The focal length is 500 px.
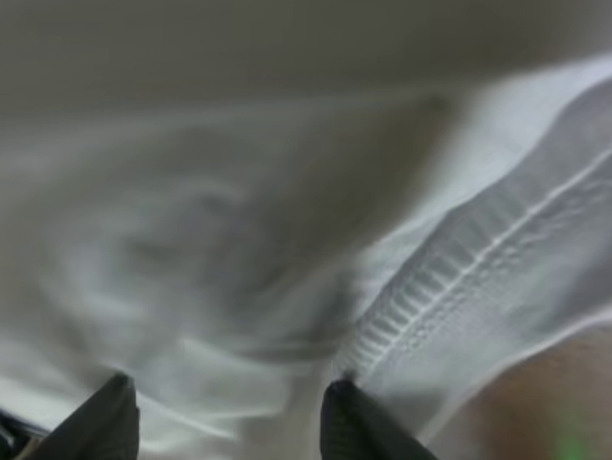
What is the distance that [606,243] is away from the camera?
0.14 m

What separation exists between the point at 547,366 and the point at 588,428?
0.04 metres

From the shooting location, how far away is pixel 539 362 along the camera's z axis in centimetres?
17.2

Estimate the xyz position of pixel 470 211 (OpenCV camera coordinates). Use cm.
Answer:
(4.4, -0.5, 14.3)

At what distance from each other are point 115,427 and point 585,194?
0.12 meters

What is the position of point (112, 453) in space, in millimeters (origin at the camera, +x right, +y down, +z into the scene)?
(-30, 35, 74)

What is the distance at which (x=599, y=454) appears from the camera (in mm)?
209

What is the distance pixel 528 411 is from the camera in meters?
0.20

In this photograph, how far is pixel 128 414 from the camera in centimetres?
9.0

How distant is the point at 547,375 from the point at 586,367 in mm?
12

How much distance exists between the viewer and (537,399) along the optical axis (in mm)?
188

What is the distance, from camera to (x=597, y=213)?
0.438 ft

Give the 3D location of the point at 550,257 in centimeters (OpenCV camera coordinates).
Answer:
(6.5, 0.7, 14.5)

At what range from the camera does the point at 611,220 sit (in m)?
0.13

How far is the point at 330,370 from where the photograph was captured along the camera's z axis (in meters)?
0.20
